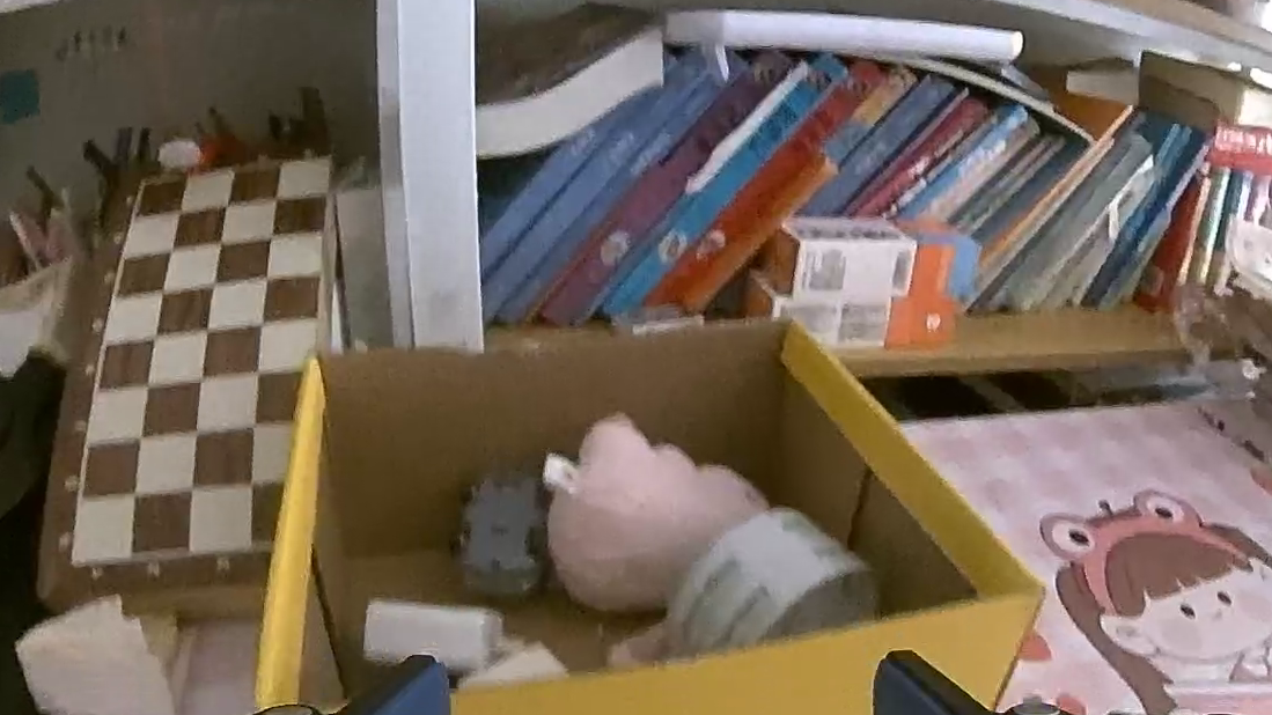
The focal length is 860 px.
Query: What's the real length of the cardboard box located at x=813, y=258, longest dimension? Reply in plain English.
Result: Probably 102 millimetres.
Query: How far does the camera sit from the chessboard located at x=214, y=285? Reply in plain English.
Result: I'd estimate 416 millimetres.
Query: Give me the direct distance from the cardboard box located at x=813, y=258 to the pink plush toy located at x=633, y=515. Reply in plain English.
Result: Roughly 252 millimetres.
